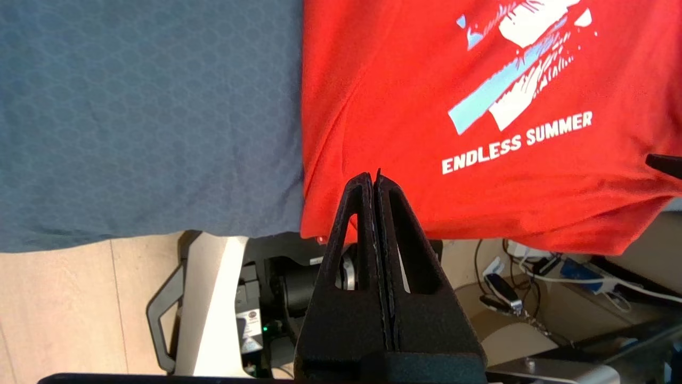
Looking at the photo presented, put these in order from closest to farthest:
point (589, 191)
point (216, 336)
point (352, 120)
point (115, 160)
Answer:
point (115, 160), point (352, 120), point (589, 191), point (216, 336)

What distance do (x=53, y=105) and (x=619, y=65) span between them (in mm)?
360

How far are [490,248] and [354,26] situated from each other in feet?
3.784

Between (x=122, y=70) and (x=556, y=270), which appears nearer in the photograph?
(x=122, y=70)

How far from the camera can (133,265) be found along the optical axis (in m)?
0.750

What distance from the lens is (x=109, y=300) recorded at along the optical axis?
75.2 cm

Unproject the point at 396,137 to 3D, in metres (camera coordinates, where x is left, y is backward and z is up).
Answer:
(-0.035, -0.219, 0.036)

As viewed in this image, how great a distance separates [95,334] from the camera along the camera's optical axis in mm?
764

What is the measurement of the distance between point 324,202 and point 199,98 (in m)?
0.095

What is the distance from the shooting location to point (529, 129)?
254mm

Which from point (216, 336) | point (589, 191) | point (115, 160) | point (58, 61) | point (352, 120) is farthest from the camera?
point (216, 336)

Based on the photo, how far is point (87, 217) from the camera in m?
0.189

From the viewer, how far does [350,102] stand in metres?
0.188

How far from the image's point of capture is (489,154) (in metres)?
0.250

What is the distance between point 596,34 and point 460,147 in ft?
0.422

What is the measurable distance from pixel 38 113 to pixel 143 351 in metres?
0.862

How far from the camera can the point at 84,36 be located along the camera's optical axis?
14.1 centimetres

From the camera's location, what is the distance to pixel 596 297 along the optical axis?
1.231 metres

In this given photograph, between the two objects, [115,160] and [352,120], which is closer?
[115,160]

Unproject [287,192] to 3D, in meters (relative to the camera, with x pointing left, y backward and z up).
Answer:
(0.034, -0.220, 0.002)

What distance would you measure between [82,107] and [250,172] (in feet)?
0.267

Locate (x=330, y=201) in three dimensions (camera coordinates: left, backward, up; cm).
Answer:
(0.7, -22.5, -0.4)

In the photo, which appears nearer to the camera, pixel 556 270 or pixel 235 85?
pixel 235 85
